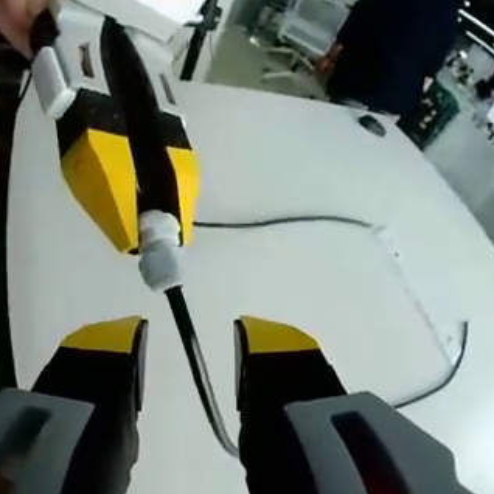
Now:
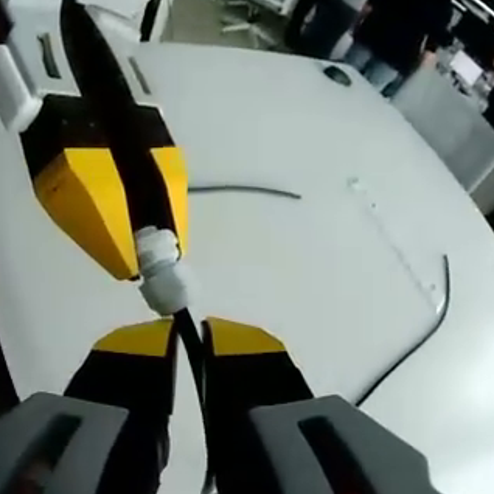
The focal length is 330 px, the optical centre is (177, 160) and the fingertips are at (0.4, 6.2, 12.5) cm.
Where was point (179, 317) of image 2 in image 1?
[172, 296]
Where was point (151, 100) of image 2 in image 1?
[175, 109]
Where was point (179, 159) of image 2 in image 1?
[193, 160]
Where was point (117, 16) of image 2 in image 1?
[150, 37]
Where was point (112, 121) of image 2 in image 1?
[135, 119]
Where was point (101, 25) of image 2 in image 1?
[137, 44]
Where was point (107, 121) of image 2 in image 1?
[130, 119]
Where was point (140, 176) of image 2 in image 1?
[153, 166]
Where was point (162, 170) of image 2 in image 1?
[174, 165]
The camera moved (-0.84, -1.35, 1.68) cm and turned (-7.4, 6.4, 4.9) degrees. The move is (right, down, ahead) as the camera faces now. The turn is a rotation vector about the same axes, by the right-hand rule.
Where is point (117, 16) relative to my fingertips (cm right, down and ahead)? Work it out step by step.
In image 1: (150, 37)
Lens distortion: too large to triangulate
Depth by eye ≈ 17.0 cm
Right of the camera ≈ -3.4 cm
Down from the camera ≈ -8.1 cm
Offset = (right, down, depth) - fingertips = (-3.4, -8.1, 17.0) - (0.4, 6.2, 12.5) = (-3.8, -14.3, 4.5) cm
If I closed now, would that point be between the fingertips? no
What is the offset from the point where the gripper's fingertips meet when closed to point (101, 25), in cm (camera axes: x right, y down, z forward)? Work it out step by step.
In image 1: (137, 44)
Lens distortion: too large to triangulate
Depth by eye ≈ 15.6 cm
Right of the camera ≈ -3.9 cm
Down from the camera ≈ -7.0 cm
Offset = (right, down, depth) - fingertips = (-3.9, -7.0, 15.6) - (0.4, 6.2, 12.5) = (-4.3, -13.2, 3.1) cm
If I closed now, would that point be between the fingertips? no
